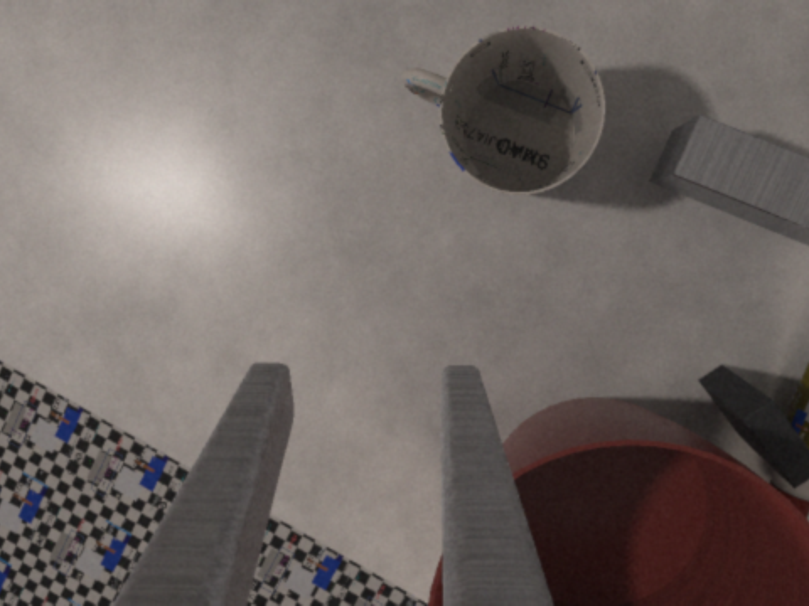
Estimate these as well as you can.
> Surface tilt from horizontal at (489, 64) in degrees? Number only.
87
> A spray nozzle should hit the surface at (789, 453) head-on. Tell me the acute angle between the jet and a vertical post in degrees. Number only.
0
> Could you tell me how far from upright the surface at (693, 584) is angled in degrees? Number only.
10
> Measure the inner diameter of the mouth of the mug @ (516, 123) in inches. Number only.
3
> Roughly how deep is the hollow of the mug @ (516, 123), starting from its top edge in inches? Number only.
4
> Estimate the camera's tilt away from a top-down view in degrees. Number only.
11
